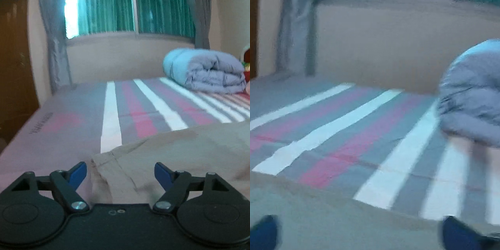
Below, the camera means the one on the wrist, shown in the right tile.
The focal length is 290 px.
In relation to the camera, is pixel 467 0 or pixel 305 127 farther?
pixel 467 0

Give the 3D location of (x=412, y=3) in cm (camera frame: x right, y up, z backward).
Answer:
(20.9, 67.6, -153.1)

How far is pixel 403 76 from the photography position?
163.2cm

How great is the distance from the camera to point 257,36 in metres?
1.81

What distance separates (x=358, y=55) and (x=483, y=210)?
1.38m

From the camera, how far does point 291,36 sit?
1.58 metres

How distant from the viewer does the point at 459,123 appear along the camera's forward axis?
0.69m

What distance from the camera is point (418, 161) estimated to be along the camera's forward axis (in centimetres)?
57.5

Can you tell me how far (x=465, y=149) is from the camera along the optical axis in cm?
64.6

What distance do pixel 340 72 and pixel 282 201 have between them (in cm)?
138.6

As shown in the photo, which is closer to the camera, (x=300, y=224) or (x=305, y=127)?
(x=300, y=224)

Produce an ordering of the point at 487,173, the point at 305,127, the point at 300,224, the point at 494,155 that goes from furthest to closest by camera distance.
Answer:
the point at 305,127 > the point at 494,155 > the point at 487,173 > the point at 300,224

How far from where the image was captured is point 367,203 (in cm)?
42.1

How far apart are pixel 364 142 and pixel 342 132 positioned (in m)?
0.08

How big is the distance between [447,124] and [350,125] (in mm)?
242

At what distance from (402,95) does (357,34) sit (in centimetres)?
69.9

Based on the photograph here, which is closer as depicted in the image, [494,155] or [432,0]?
[494,155]

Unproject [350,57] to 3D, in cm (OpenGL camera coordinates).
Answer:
(-14.1, 39.5, -168.9)

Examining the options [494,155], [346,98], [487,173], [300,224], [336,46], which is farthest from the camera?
[336,46]

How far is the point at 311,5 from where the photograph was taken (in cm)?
159.8

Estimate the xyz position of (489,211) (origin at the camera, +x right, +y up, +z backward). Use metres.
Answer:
(0.178, -0.130, -0.418)

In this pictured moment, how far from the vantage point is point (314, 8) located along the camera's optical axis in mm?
1630

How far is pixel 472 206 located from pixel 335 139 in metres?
0.34
